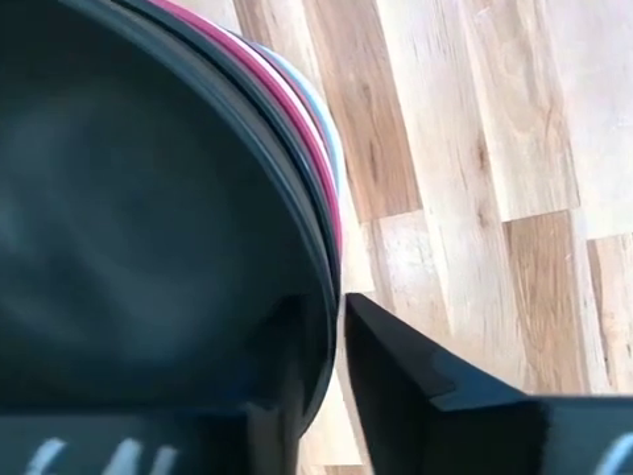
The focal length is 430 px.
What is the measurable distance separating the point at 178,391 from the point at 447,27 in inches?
9.65

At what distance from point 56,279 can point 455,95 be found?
0.776 ft

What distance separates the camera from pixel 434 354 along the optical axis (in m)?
0.07

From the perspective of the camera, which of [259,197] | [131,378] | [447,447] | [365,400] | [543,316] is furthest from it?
[543,316]

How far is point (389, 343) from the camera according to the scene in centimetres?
7.7

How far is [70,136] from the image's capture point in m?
0.13

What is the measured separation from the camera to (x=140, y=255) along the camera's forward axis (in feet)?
0.47

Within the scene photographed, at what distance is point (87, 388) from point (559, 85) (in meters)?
0.28

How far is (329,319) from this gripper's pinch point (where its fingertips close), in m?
0.008

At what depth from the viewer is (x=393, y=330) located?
0.275 feet

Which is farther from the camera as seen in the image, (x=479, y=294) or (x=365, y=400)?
(x=479, y=294)

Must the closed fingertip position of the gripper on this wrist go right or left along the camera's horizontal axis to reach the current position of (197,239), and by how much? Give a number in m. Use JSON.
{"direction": "left", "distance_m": 0.043}

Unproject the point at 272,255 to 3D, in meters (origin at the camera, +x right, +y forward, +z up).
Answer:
(-0.014, 0.130, -0.005)

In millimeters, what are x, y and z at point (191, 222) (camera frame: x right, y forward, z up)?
(-41, 138, 5)

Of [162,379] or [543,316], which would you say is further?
[543,316]

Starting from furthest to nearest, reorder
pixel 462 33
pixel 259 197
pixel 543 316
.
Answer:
pixel 543 316 → pixel 462 33 → pixel 259 197

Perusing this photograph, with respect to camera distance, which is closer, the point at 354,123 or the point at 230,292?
the point at 230,292

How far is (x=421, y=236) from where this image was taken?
29.1 cm

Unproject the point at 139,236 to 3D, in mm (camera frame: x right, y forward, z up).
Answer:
(-61, 143, 0)

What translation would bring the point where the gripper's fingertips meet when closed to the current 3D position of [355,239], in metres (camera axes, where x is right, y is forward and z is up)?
(0.023, 0.192, 0.017)

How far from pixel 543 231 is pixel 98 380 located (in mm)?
258

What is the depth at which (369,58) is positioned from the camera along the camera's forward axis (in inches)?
10.71

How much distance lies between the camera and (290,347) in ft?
0.25

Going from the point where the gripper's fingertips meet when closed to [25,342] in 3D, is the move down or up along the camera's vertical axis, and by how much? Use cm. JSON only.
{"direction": "down", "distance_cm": 1.9}

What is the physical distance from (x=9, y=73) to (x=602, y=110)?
28.4 cm

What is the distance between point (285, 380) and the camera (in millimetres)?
65
